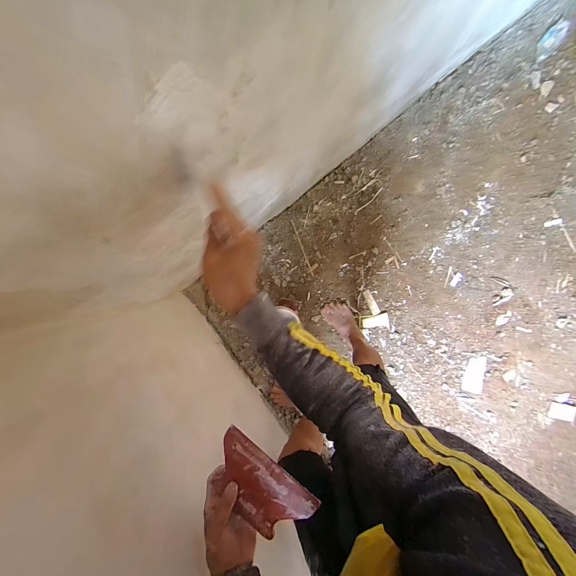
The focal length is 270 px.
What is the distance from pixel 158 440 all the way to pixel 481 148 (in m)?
1.52

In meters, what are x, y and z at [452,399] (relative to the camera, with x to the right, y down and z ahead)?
(0.756, 0.510, 1.218)

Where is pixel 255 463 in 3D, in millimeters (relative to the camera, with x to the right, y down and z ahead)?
(-52, 276, 418)

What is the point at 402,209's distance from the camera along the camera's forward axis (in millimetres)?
1139

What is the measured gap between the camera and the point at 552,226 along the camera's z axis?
115.4cm

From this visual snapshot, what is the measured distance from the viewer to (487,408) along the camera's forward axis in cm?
122.6

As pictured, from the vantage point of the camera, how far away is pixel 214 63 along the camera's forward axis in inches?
9.20

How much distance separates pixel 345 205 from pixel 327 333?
1.857 ft

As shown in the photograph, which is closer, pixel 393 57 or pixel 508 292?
pixel 393 57

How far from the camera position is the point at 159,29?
0.18 m

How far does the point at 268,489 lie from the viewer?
16.29 inches

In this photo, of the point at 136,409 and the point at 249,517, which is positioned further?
the point at 136,409

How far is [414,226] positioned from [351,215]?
0.28 meters

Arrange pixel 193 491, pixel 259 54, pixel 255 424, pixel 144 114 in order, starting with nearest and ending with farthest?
1. pixel 144 114
2. pixel 259 54
3. pixel 193 491
4. pixel 255 424

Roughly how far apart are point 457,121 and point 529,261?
680 mm

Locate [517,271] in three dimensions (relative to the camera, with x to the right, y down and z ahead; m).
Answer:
(1.001, -0.072, 1.157)

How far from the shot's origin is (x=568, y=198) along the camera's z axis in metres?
1.12

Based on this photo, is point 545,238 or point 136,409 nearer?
point 136,409

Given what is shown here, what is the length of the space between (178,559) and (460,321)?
125.0 cm

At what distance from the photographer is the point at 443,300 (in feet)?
3.88

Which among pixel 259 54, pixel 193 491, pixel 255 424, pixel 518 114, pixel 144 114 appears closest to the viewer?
pixel 144 114

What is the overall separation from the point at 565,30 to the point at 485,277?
102.9 cm

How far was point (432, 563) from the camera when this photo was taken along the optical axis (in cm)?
16.3
